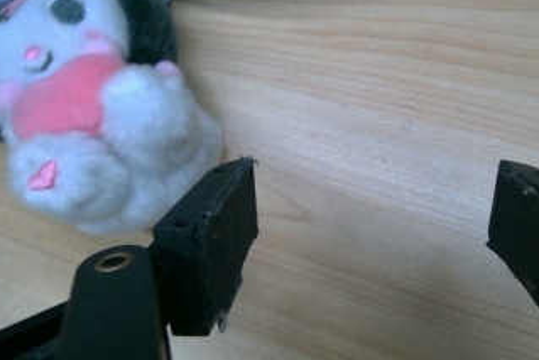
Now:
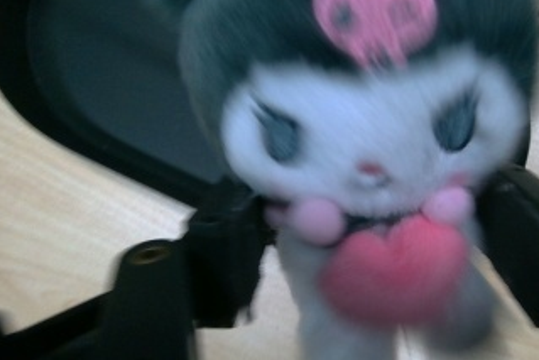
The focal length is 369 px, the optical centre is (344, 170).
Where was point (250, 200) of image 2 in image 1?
on the gripper
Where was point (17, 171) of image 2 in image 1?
out of view
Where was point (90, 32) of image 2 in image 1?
out of view
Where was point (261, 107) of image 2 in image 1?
out of view
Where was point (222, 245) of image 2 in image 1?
on the gripper
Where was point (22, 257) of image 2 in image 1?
out of view
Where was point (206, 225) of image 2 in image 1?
on the gripper
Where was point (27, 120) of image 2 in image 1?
out of view
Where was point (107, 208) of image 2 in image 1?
out of view
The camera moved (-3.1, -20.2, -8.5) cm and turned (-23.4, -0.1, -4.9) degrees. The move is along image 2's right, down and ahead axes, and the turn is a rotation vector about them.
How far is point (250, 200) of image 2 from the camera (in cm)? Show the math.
Match in image 1: it moves with the camera, so can't triangulate
Depth ≈ 8.0 cm
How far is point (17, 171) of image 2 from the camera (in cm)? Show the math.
Match in image 1: out of view, so can't triangulate
Depth ≈ 21.8 cm
